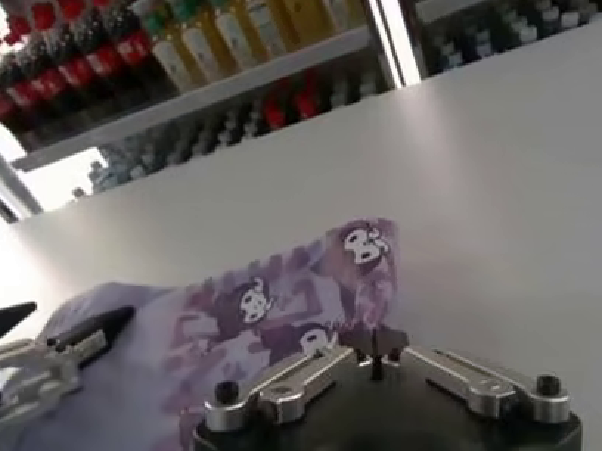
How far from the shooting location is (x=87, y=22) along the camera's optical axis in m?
1.049

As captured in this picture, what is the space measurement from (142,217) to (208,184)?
0.075 meters

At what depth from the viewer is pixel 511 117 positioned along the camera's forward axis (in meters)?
0.368

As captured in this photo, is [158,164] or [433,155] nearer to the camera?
[433,155]

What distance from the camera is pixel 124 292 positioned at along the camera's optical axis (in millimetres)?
370

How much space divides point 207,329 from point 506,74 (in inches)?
13.17

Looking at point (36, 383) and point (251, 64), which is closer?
point (36, 383)

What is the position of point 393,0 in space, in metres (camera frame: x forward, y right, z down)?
(0.830, 0.159, -0.386)

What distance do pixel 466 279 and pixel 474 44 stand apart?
952mm

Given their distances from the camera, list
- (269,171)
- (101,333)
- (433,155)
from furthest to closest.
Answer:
(269,171) > (433,155) > (101,333)

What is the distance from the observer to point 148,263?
1.424 feet

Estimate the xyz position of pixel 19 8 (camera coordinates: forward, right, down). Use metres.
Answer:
(1.397, -0.740, -0.577)

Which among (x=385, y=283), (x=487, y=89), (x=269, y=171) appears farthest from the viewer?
(x=269, y=171)

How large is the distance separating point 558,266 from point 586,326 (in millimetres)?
41

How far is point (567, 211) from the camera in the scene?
27.0cm

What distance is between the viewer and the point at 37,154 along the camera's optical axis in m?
1.214

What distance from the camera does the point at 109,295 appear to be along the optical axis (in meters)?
0.379

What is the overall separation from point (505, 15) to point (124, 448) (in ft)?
3.661

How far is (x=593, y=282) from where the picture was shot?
226 millimetres

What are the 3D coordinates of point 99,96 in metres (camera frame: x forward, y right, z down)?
(1.137, -0.438, -0.283)

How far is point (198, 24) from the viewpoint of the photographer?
1.014 meters

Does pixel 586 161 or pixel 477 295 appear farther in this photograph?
pixel 586 161

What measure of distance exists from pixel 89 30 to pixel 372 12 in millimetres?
589
